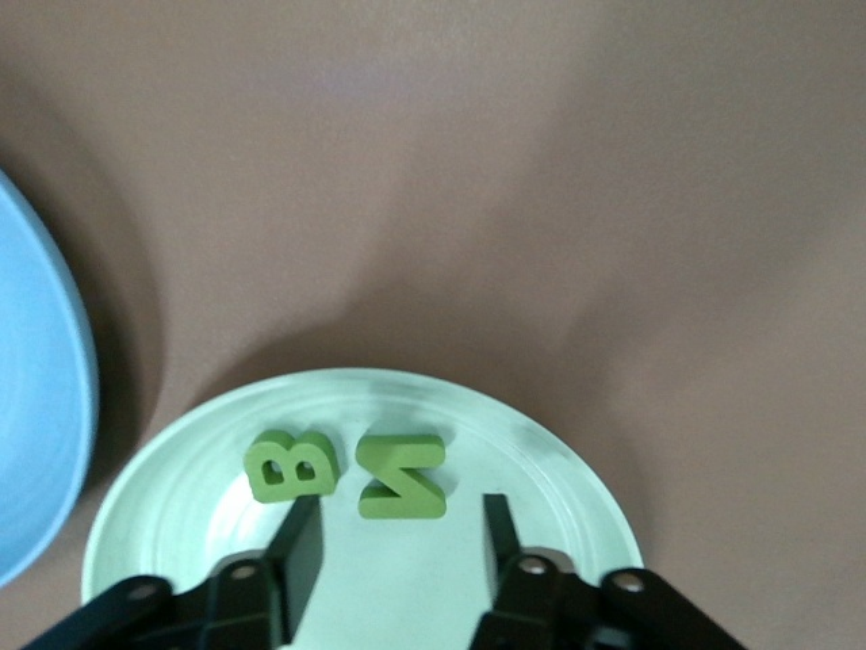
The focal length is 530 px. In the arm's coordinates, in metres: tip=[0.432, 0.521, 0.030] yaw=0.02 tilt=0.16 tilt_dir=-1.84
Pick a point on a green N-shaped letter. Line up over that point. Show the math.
Green N-shaped letter: at (407, 494)
Where the gripper would land: (407, 482)
Error right in the image ≈ 0.000 m
Error up in the image ≈ -0.005 m
Image right, in the arm's axes = (cos(yaw), sin(yaw)) = (cos(0.02), sin(0.02)) = (1.000, 0.020)
Image up, in the arm's axes = (-sin(yaw), cos(yaw)) = (-0.020, 1.000)
Move = error right × image right + error up × image up = 0.000 × (1.000, 0.020) + (-0.005) × (-0.020, 1.000) = (0.000, -0.005) m
New position = tip + move = (0.432, 0.521) + (0.000, -0.005) = (0.432, 0.516) m
Distance to move = √(0.000² + (-0.005)²) = 0.005 m
Lined up before moving (within 0.02 m)? 0.005 < 0.02, so yes
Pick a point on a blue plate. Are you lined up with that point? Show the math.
Blue plate: at (49, 392)
Where the gripper would land: (407, 482)
Error right in the image ≈ -0.125 m
Error up in the image ≈ 0.032 m
Image right, in the arm's axes = (cos(yaw), sin(yaw)) = (cos(0.02), sin(0.02)) = (1.000, 0.020)
Image up, in the arm's axes = (-sin(yaw), cos(yaw)) = (-0.020, 1.000)
Move = error right × image right + error up × image up = -0.125 × (1.000, 0.020) + 0.032 × (-0.020, 1.000) = (-0.126, 0.030) m
New position = tip + move = (0.432, 0.521) + (-0.126, 0.030) = (0.306, 0.551) m
Distance to move = √((-0.126)² + 0.030²) = 0.130 m
Lined up (within 0.02 m)? 0.130 ≥ 0.02, so no
